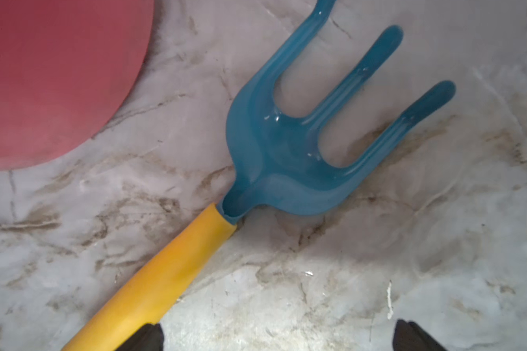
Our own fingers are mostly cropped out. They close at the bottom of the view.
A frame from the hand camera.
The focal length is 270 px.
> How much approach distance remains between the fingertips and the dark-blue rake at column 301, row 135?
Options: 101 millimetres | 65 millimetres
65 millimetres
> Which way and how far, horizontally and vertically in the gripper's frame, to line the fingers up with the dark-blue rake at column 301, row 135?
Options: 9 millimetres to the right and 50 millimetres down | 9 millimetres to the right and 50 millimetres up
9 millimetres to the right and 50 millimetres up
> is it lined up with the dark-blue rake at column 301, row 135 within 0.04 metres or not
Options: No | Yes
No
